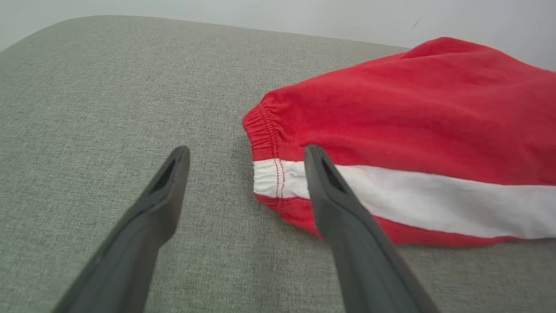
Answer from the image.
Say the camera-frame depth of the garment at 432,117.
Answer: 6.5 in
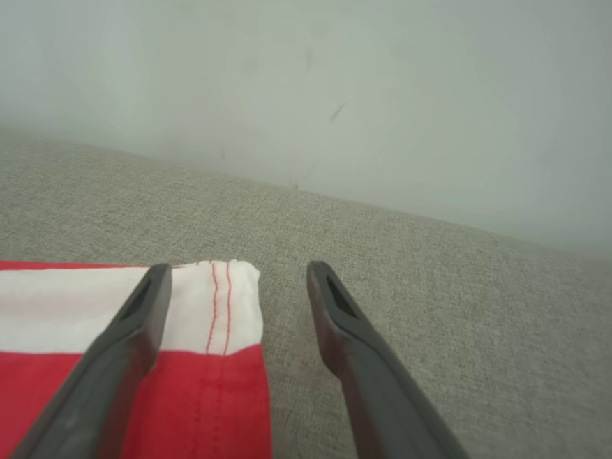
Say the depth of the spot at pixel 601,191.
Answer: 12.1 in
